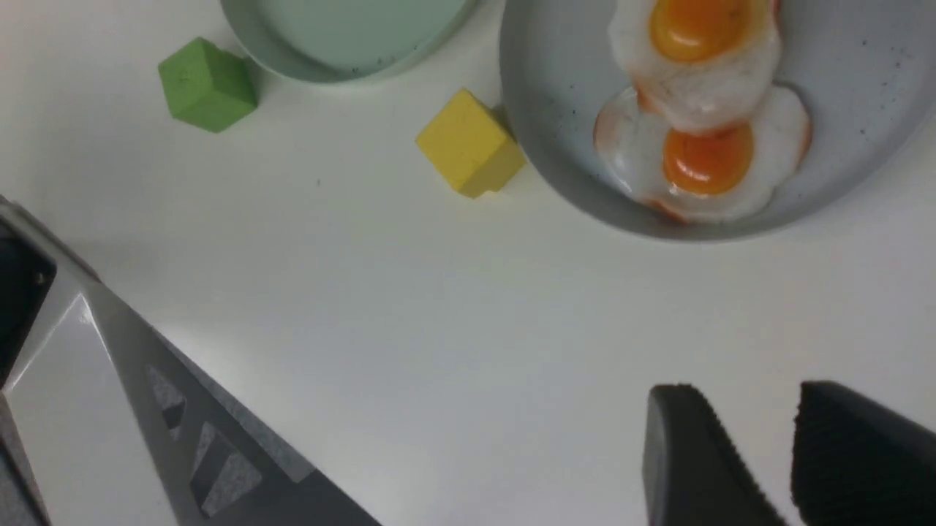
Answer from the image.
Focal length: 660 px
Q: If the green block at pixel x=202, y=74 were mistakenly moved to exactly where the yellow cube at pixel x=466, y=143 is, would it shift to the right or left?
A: Right.
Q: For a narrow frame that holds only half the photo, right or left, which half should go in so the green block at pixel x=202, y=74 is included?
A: Left.
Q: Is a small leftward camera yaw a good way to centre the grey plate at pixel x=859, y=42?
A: No.
